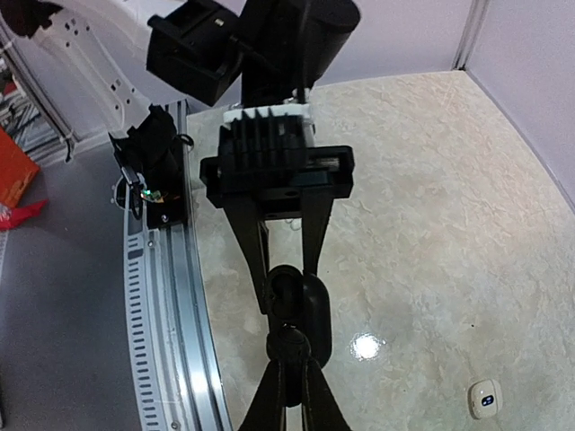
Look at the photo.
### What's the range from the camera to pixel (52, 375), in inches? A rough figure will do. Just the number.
13

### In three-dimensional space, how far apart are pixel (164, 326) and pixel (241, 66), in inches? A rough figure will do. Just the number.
14

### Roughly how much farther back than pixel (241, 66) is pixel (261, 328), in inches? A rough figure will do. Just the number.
6

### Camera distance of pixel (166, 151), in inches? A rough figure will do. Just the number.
18

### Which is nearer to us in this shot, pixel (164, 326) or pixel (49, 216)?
pixel (164, 326)

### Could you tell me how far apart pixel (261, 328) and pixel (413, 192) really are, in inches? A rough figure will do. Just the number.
13

